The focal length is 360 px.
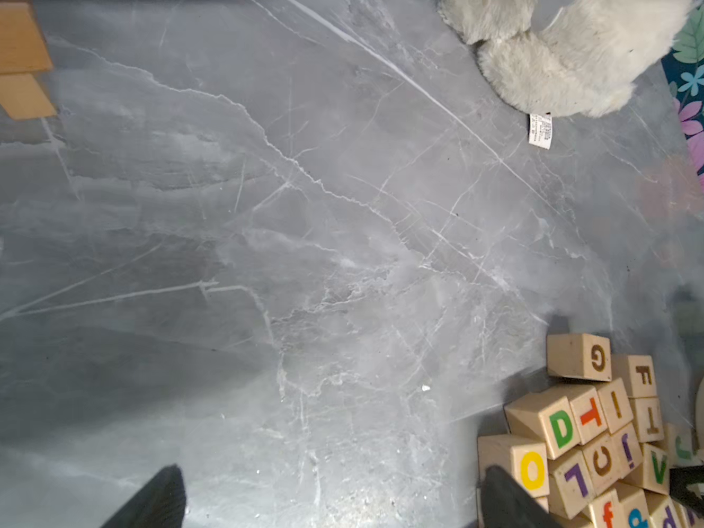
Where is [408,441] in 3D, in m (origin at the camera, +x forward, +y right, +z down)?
(0.216, 0.035, 0.104)

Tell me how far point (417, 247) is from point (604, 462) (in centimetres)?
18.7

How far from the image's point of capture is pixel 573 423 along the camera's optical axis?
23.8cm

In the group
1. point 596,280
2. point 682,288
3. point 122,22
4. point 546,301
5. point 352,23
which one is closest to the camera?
point 122,22

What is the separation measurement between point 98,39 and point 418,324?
0.238 meters

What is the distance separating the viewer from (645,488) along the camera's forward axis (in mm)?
255

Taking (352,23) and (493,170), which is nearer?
(352,23)

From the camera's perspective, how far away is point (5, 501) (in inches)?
5.32

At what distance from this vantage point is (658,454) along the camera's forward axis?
0.267m

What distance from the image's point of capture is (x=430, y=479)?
0.714ft

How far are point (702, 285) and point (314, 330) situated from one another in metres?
0.456

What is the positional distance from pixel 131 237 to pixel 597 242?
376 mm

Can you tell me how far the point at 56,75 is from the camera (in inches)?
7.01

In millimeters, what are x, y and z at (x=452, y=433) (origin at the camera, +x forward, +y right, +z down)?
(231, 65, 105)

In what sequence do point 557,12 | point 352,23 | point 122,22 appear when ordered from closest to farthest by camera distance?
point 122,22 → point 557,12 → point 352,23

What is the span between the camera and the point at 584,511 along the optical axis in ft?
0.746

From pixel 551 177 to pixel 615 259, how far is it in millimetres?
100

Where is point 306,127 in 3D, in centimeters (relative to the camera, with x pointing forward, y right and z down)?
(23.3, -3.0, -8.1)

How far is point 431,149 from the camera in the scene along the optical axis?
27.5 cm

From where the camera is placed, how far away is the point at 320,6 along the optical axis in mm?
259

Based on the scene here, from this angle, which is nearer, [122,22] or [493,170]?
[122,22]

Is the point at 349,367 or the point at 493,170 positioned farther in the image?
the point at 493,170

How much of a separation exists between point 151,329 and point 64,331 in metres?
0.035
